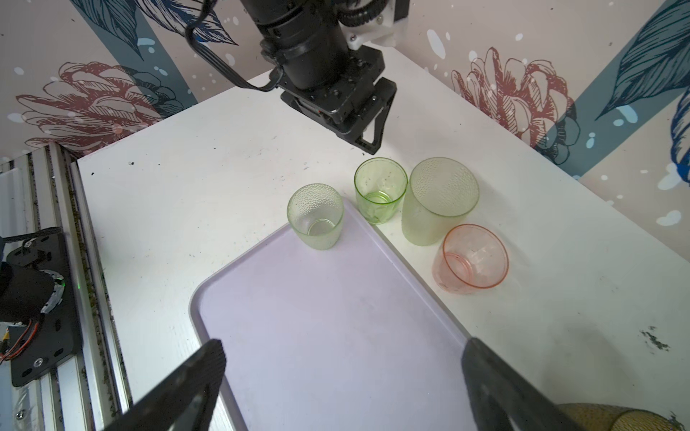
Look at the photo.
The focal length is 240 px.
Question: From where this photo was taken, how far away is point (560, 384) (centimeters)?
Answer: about 28.8 centimeters

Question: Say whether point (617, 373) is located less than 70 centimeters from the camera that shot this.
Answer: yes

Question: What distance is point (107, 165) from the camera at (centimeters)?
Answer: about 45.5 centimeters

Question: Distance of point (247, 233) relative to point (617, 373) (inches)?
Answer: about 20.3 inches

